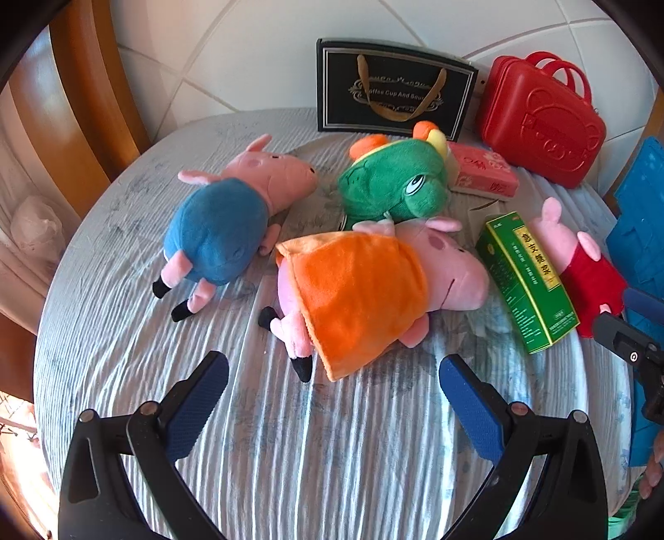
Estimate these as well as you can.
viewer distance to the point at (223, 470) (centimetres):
16.8
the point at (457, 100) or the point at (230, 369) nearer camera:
point at (230, 369)
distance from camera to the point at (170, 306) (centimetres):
24.1
